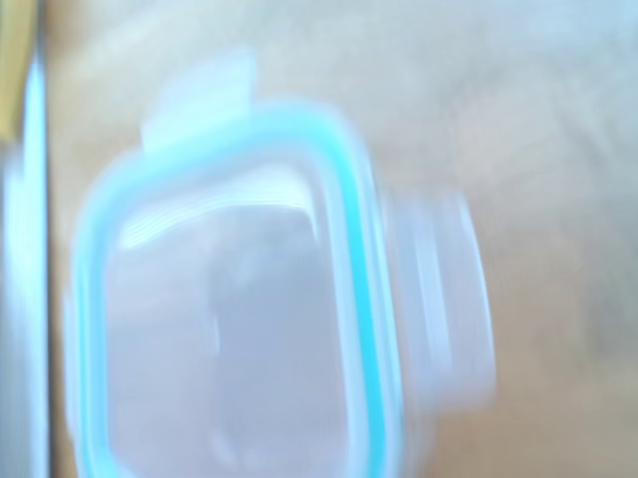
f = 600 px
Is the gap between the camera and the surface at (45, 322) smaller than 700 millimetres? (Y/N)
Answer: Y.
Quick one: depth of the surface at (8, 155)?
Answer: 365 millimetres.
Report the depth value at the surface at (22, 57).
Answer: 366 millimetres.
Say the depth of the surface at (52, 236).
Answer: 350 millimetres.
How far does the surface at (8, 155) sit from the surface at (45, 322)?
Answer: 106 millimetres.
